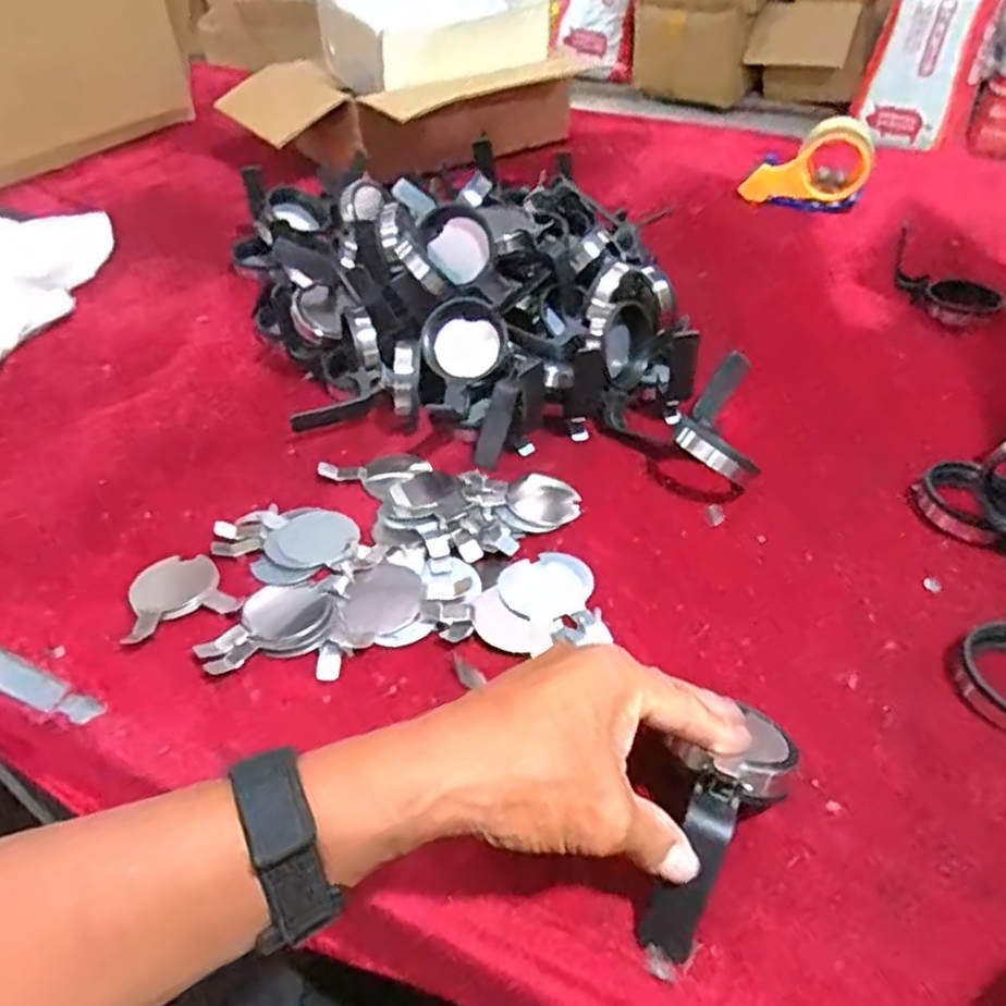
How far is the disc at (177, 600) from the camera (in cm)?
52.0
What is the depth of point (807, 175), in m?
0.950
